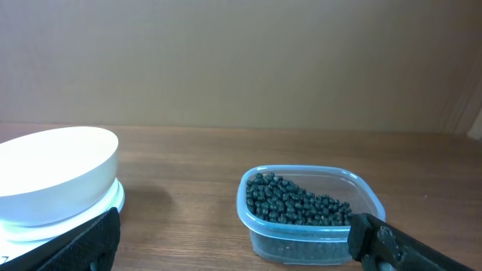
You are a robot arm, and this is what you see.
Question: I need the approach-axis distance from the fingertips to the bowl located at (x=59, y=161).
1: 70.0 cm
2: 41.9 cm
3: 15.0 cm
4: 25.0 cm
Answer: 4

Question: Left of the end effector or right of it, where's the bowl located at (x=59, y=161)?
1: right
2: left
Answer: 2

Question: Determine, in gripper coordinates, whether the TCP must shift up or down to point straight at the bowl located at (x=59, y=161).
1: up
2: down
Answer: 2

